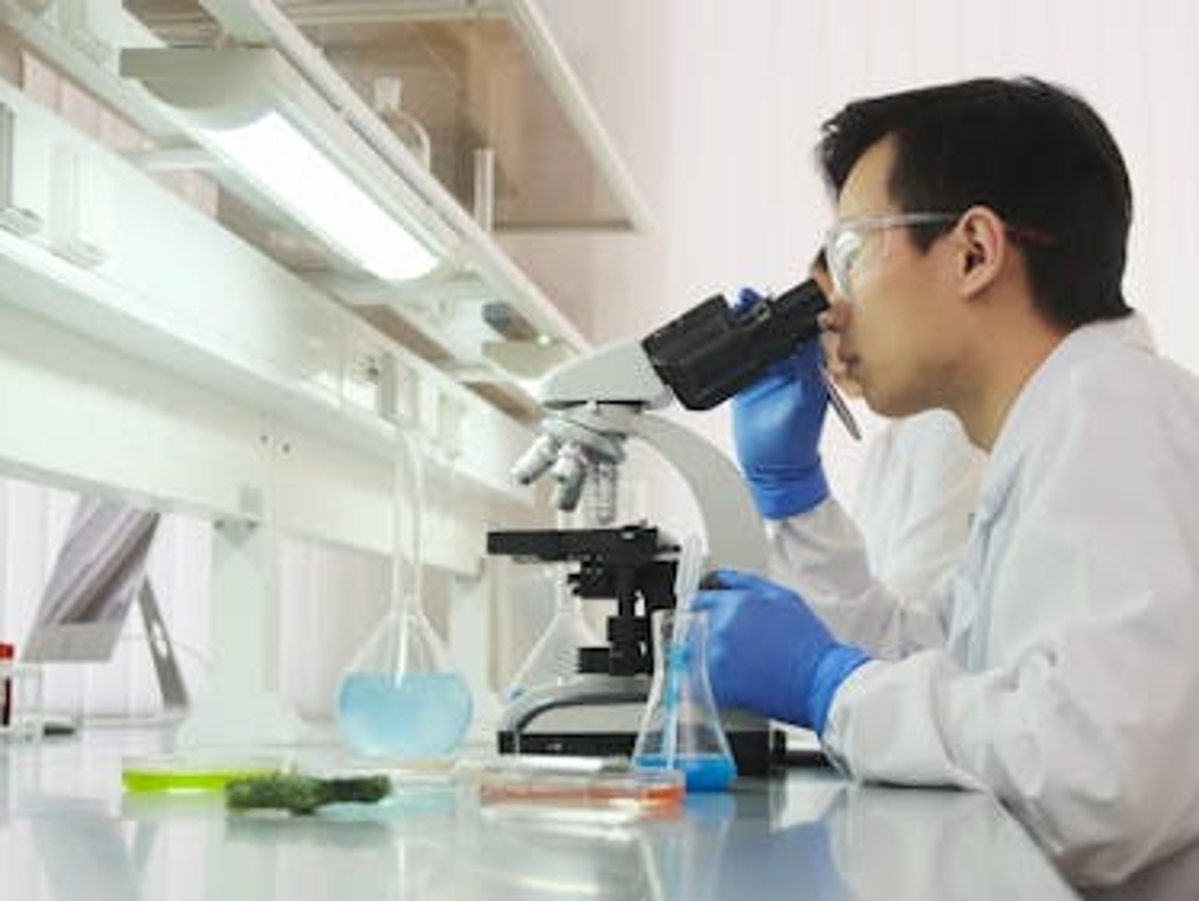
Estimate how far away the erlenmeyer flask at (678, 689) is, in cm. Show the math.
Opposite edges: (677, 610), (716, 791)
Physical span ≈ 14.8 cm
Span in pixels = √((716 − 677)² + (791 − 610)²) = 185 px
Focal length ≈ 1710 px
Depth = focal length × physical span / span in pixels = 1710 × 14.8 / 185 = 136.8 cm
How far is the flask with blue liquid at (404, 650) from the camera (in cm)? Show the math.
Opposite edges: (406, 435), (406, 762)
Physical span ≈ 29.8 cm
Span in pixels = 762 − 435 = 327 px
Depth = focal length × physical span / span in pixels = 1710 × 29.8 / 327 = 155.8 cm
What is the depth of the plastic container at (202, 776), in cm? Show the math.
Opposite edges: (120, 770), (280, 770)
Physical span ≈ 12.1 cm
Span in pixels = 280 − 120 = 160 px
Depth = focal length × physical span / span in pixels = 1710 × 12.1 / 160 = 129.3 cm
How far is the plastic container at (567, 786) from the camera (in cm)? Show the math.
Opposite edges: (475, 784), (685, 795)
Physical span ≈ 13.9 cm
Span in pixels = √((685 − 475)² + (795 − 784)²) = 210 px
Depth = focal length × physical span / span in pixels = 1710 × 13.9 / 210 = 113.2 cm
